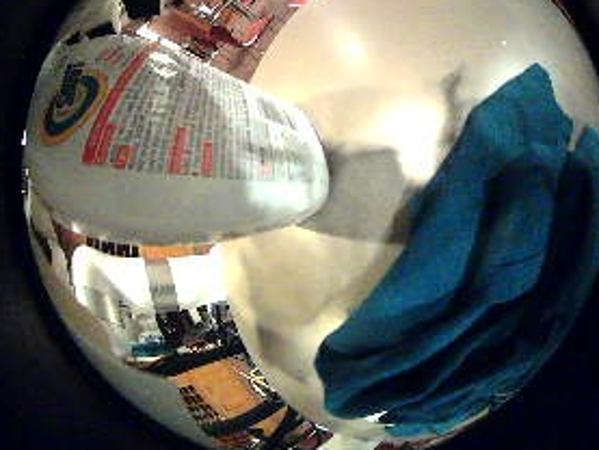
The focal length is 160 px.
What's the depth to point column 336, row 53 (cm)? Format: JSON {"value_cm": 9.1}
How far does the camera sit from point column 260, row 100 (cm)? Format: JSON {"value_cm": 7.0}
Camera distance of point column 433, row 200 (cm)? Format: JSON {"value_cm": 5.9}
